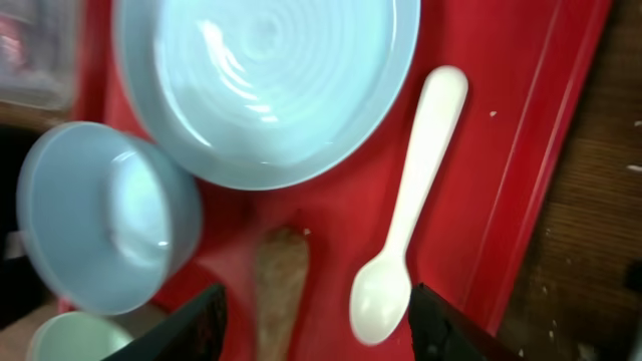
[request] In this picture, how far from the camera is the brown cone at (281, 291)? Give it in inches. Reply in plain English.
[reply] Relative to the camera, the brown cone at (281, 291) sits at a depth of 7.3 in.
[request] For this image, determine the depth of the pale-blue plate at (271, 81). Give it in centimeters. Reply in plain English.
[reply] Looking through the camera, the pale-blue plate at (271, 81) is about 20.4 cm away.
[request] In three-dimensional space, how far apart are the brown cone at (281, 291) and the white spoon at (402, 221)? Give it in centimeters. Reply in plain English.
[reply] The brown cone at (281, 291) and the white spoon at (402, 221) are 8.0 cm apart.
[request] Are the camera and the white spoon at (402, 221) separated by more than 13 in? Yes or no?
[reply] No.
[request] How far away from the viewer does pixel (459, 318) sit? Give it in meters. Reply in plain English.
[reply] Pixel (459, 318) sits 0.071 m from the camera.
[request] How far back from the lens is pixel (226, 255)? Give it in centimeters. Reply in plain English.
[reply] Relative to the camera, pixel (226, 255) sits at a depth of 22.8 cm.
